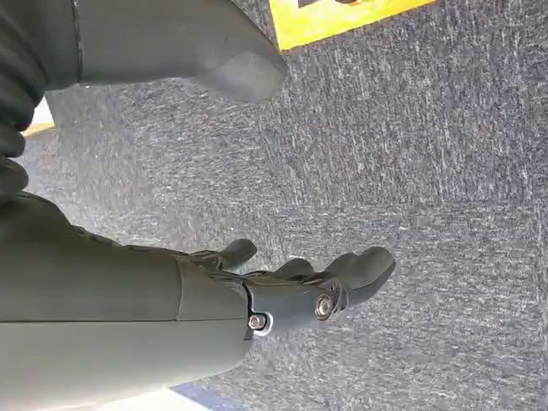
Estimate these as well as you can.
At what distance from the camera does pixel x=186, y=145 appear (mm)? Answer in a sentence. It's roughly 918 mm from the lens.
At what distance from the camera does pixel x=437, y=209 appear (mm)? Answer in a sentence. It's roughly 601 mm from the lens.
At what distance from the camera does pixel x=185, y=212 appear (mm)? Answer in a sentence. It's roughly 1013 mm from the lens.
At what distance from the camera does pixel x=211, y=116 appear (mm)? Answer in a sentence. It's roughly 837 mm from the lens.
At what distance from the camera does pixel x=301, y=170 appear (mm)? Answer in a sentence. It's roughly 737 mm from the lens.
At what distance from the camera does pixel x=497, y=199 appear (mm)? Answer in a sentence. It's roughly 539 mm from the lens.
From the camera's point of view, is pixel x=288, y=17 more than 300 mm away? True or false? true
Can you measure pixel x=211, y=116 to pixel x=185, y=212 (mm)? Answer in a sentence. They're about 297 mm apart.
